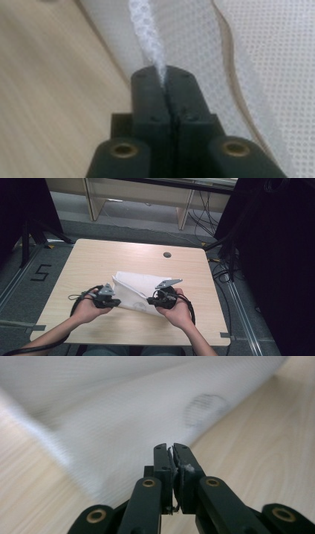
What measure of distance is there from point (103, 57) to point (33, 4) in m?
0.088

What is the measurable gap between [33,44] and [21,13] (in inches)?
1.47

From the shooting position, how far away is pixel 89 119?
0.241 meters

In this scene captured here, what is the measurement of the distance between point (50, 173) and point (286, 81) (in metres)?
0.172

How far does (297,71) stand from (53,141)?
176 mm

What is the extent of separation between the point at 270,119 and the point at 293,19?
82mm

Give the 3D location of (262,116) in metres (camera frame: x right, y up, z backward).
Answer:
(0.068, -0.018, -0.229)

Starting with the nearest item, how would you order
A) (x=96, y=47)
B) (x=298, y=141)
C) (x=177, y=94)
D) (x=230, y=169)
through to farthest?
1. (x=230, y=169)
2. (x=177, y=94)
3. (x=298, y=141)
4. (x=96, y=47)

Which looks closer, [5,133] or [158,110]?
[158,110]

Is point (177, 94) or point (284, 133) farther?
point (284, 133)

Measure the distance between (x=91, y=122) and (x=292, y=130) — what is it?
13.4 cm

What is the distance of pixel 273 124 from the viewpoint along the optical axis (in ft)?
0.747

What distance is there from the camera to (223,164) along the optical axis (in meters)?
0.068

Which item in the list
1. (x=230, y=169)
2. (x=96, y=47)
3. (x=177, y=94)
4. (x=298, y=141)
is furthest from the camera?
(x=96, y=47)

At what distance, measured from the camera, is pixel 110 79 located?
25.3cm

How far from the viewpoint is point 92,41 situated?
26.8 centimetres

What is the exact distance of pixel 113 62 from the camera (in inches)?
10.15

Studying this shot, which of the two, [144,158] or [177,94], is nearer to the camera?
[144,158]

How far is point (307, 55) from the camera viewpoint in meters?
0.245

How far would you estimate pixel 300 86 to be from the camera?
0.778 feet

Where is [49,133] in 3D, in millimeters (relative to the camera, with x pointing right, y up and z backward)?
(-78, -32, -239)

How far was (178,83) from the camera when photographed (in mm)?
97

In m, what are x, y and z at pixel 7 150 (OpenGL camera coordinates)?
(-0.108, -0.044, -0.237)
